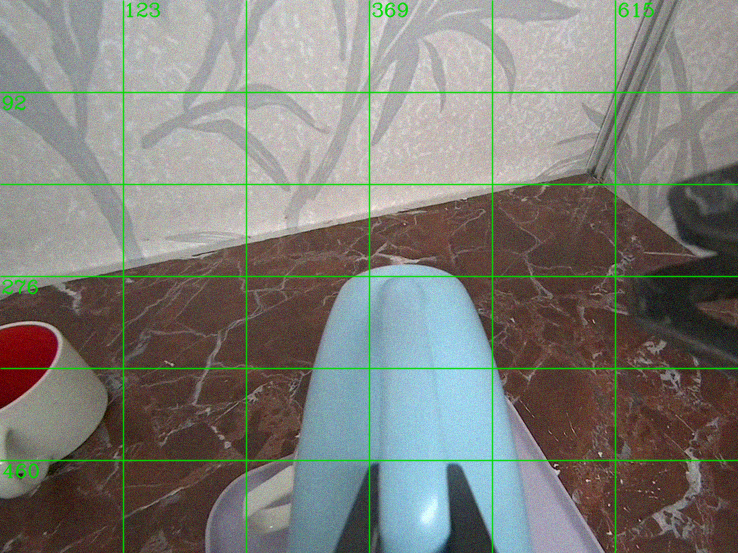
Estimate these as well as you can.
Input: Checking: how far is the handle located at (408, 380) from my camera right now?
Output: ~3.5in
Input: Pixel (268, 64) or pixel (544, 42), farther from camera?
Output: pixel (544, 42)
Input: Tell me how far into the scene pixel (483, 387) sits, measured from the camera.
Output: ~4.8in
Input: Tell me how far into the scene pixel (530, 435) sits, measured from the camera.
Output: ~13.6in
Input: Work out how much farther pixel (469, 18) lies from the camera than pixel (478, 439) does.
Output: ~15.1in
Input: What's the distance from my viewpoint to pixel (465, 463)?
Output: ~4.1in
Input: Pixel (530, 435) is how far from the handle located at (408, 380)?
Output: ~12.5in
